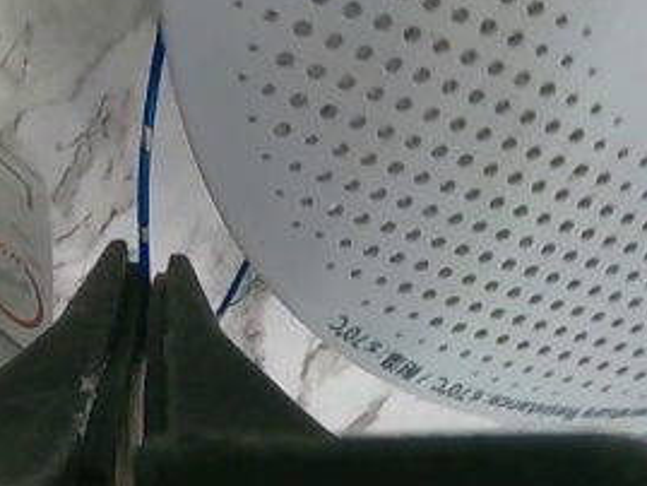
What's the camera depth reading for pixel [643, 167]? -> 14.7 cm
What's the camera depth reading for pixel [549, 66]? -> 13.0 cm
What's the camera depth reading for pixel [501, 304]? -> 15.7 cm
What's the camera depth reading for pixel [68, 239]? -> 20.6 cm
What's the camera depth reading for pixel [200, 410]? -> 8.6 cm
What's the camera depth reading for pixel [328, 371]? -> 25.6 cm
